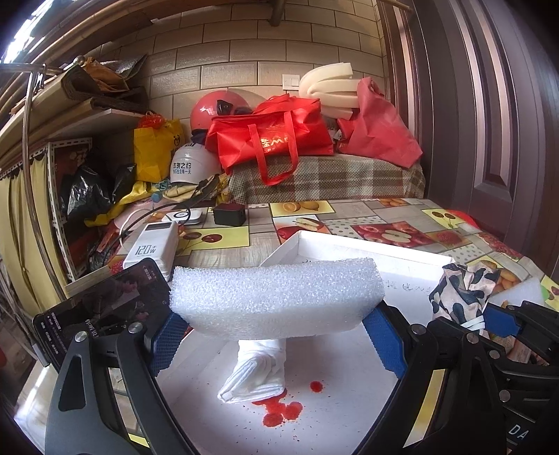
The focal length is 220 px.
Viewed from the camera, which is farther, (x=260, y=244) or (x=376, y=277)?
(x=260, y=244)

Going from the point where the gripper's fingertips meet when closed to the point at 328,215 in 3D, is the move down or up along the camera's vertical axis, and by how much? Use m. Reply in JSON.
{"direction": "up", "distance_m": 0.069}

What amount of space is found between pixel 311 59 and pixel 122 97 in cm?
88.4

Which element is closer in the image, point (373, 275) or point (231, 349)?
point (373, 275)

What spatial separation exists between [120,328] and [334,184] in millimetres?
694

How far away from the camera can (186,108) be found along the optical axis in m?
0.845

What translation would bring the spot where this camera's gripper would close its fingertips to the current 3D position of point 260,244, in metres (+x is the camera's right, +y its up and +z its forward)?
(-0.028, 0.007, 0.252)

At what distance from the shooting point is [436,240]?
1.190ft

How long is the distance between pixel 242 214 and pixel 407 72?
3.099 feet

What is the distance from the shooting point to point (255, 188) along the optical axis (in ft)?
2.271

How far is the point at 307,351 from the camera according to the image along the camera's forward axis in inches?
6.71

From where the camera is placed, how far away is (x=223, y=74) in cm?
80.3

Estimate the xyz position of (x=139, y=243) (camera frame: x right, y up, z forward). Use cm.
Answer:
(-21.6, -2.2, 29.2)

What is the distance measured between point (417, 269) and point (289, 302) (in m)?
0.265

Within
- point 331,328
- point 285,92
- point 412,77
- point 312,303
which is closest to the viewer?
point 312,303

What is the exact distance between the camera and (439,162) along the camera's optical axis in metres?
0.662

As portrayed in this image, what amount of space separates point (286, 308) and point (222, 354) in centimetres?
12.9

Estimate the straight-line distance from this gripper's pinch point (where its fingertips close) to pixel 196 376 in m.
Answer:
0.110

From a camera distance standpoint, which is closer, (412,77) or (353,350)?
(353,350)

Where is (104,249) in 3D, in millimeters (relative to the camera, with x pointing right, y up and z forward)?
(-672, -78, 640)

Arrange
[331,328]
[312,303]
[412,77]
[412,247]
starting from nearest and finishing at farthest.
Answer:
[312,303] < [331,328] < [412,247] < [412,77]

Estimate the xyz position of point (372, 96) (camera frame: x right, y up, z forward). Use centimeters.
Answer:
(32.9, 45.8, 58.5)

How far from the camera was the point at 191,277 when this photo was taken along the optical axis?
8.7 cm

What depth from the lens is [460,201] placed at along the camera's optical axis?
676 millimetres

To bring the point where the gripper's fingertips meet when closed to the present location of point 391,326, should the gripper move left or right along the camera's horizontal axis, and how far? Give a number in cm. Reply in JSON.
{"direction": "right", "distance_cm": 4.7}

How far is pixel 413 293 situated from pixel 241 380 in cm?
23.7

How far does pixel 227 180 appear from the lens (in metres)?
0.706
